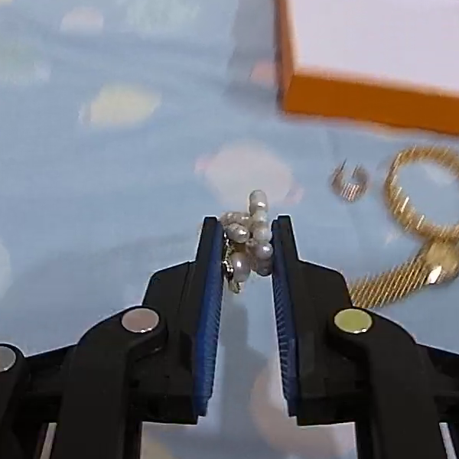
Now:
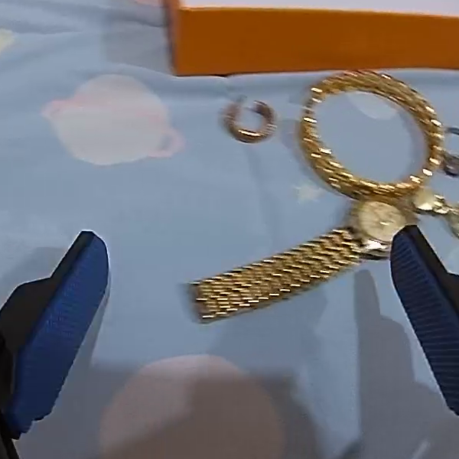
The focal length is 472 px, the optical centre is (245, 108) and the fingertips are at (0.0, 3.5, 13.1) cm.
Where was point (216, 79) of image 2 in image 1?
[324, 145]
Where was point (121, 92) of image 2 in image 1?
[254, 153]
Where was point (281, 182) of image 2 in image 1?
[372, 228]
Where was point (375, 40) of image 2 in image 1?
[442, 118]
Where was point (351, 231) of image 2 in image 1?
[419, 264]
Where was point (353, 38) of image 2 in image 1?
[426, 114]
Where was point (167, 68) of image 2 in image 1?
[286, 136]
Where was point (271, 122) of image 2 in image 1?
[366, 184]
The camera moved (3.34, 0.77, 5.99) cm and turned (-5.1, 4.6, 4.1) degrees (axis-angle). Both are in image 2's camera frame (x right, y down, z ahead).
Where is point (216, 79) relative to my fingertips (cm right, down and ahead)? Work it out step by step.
In image 1: (324, 145)
Lens distortion: small
Without the rotation = (324, 145) rotated by (5.1, -4.6, -4.1) degrees = (286, 98)
Disparity in x = 286 - 216 = 70 px
Pixels from centre = 286 - 245 = 41 px
Depth = (focal length · move right - pixels from centre · move ahead) / disparity = (472 · 3.34 - 41 · 5.99) / 70 = (1576.48 - 245.59) / 70 = 1330.89 / 70 = 19.0 cm
Right of the camera = (x - centre x) · depth / focal length = (216 - 245) · 19.0 / 472 = -1.2 cm
Down from the camera = (y - centre y) · depth / focal length = (79 - 108) · 19.0 / 472 = -1.2 cm
From the fingertips = (right, down, depth) - fingertips = (-1.2, -1.2, 19.0) - (0.0, 3.5, 13.1) = (-1.2, -4.7, 5.9) cm
If I closed now, would that point be between the fingertips? no
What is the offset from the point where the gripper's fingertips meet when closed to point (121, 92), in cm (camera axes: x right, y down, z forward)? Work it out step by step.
In image 1: (254, 153)
Lens distortion: small
Without the rotation = (254, 153) rotated by (5.1, -4.6, -4.1) degrees = (218, 111)
Disparity in x = 218 - 121 = 97 px
Pixels from centre = 218 - 245 = -27 px
Depth = (focal length · move right - pixels from centre · move ahead) / disparity = (472 · 3.34 - (-27) · 5.99) / 97 = (1576.48 - (-161.73)) / 97 = 1738.21 / 97 = 17.9 cm
Right of the camera = (x - centre x) · depth / focal length = (121 - 245) · 17.9 / 472 = -4.7 cm
Down from the camera = (y - centre y) · depth / focal length = (92 - 108) · 17.9 / 472 = -0.6 cm
From the fingertips = (right, down, depth) - fingertips = (-4.7, -0.6, 17.9) - (0.0, 3.5, 13.1) = (-4.7, -4.1, 4.8) cm
If I closed now, would that point be between the fingertips? no
